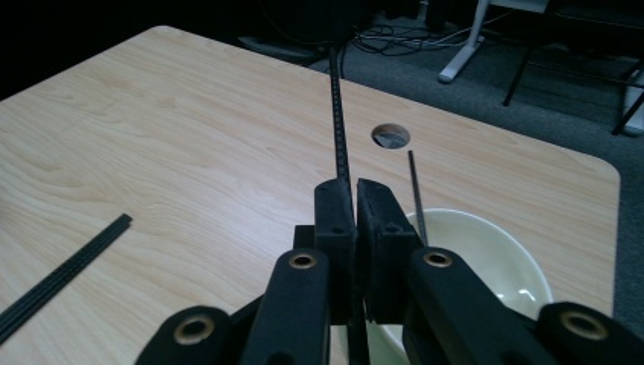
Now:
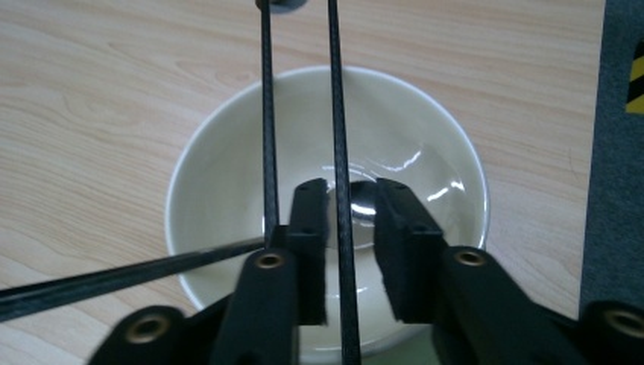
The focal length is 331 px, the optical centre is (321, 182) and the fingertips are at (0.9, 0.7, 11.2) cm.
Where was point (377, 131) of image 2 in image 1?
[475, 250]
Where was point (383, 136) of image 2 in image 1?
[478, 253]
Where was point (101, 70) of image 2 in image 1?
[263, 166]
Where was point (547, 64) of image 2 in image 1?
[579, 218]
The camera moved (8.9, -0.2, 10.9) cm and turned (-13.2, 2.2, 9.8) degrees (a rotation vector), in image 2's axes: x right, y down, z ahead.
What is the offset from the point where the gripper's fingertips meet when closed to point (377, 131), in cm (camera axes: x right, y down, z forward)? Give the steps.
Match in image 1: (475, 250)
Lens distortion: small
With the camera's turn undone = (475, 250) rotated by (13.2, -2.2, -9.8) degrees = (461, 147)
Parallax in x = 461 - 377 = 84 px
Pixels from centre = 461 - 321 = 140 px
Depth = (focal length * move right - pixels from centre * move ahead) / parallax = (331 * 8.9 - 140 * 10.9) / 84 = (2945.9 - 1526) / 84 = 1419.9 / 84 = 16.9 cm
Right of the camera = (x - centre x) * depth / focal length = (377 - 321) * 16.9 / 331 = 2.9 cm
Down from the camera = (y - centre y) * depth / focal length = (131 - 182) * 16.9 / 331 = -2.6 cm
Offset = (right, down, depth) - fingertips = (2.9, -2.6, 16.9) - (0.9, 0.7, 11.2) = (2.0, -3.3, 5.7) cm
Would the fingertips close on that exact spot? no
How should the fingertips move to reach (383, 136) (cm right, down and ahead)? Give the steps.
Match in image 1: (478, 253)
Lens distortion: small
With the camera's turn undone = (478, 253) rotated by (13.2, -2.2, -9.8) degrees = (464, 150)
Parallax in x = 464 - 383 = 81 px
Pixels from centre = 464 - 321 = 143 px
Depth = (focal length * move right - pixels from centre * move ahead) / parallax = (331 * 8.9 - 143 * 10.9) / 81 = (2945.9 - 1558.7) / 81 = 1387.2 / 81 = 17.1 cm
Right of the camera = (x - centre x) * depth / focal length = (383 - 321) * 17.1 / 331 = 3.2 cm
Down from the camera = (y - centre y) * depth / focal length = (136 - 182) * 17.1 / 331 = -2.4 cm
Offset = (right, down, depth) - fingertips = (3.2, -2.4, 17.1) - (0.9, 0.7, 11.2) = (2.3, -3.1, 5.9) cm
Would the fingertips close on that exact spot? no
